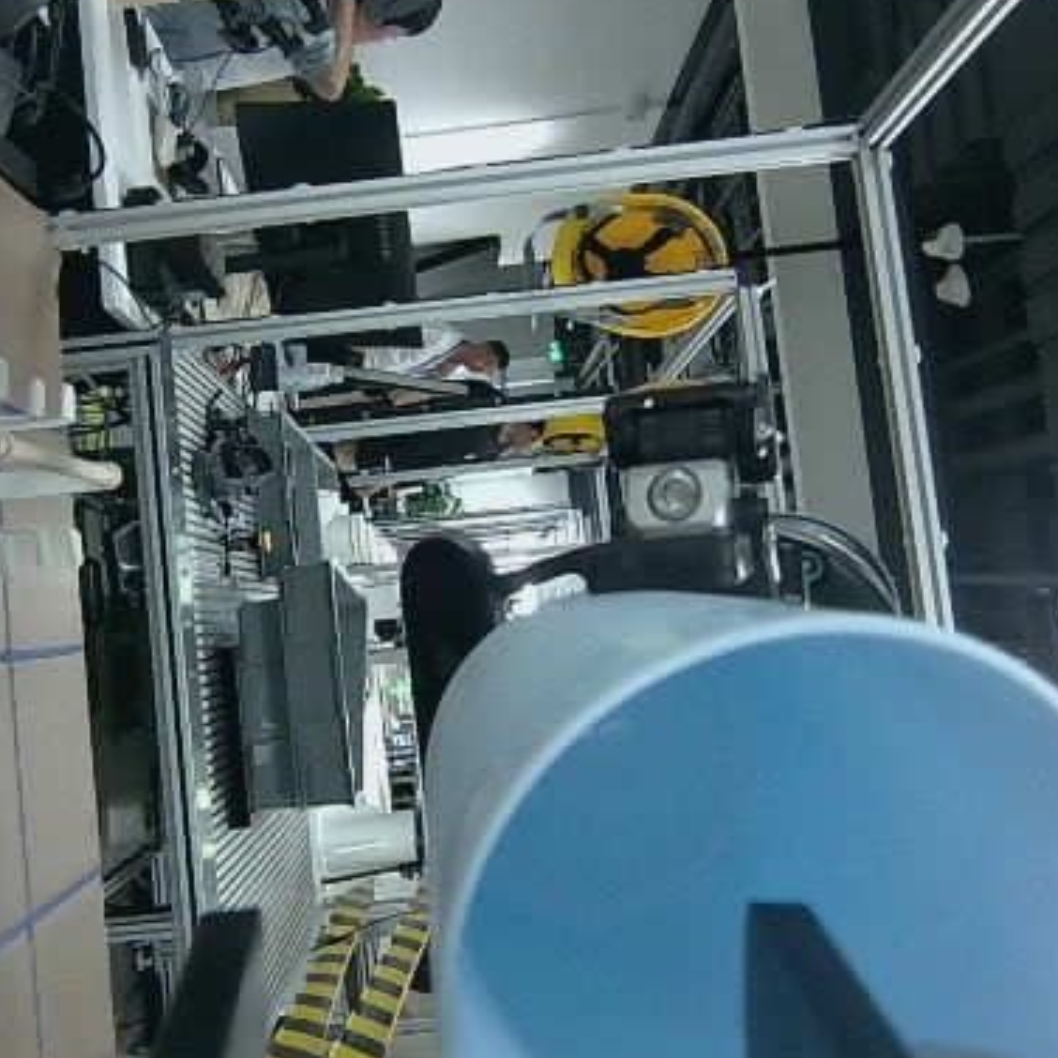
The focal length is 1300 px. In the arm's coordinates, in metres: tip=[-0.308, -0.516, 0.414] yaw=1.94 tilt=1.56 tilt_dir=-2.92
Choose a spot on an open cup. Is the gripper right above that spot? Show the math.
Open cup: at (713, 794)
Spot straight below the gripper: (505, 971)
Error right in the picture ~ 0.013 m
Error up in the picture ~ 0.065 m
Picture right, in the arm's axes = (cos(yaw), sin(yaw)) = (cos(1.94), sin(1.94)) = (-0.361, 0.933)
Picture up, in the arm's axes = (-sin(yaw), cos(yaw)) = (-0.933, -0.361)
Move = error right * picture right + error up * picture up = 0.013 * (-0.361, 0.933) + 0.065 * (-0.933, -0.361) = (-0.065, -0.011) m
Goal = tip + move = (-0.308, -0.516) + (-0.065, -0.011) = (-0.373, -0.527) m
Length of the move = sqrt((-0.065)**2 + (-0.011)**2) = 0.066 m
Lined up (within 0.02 m)? 0.066 >= 0.02, so no
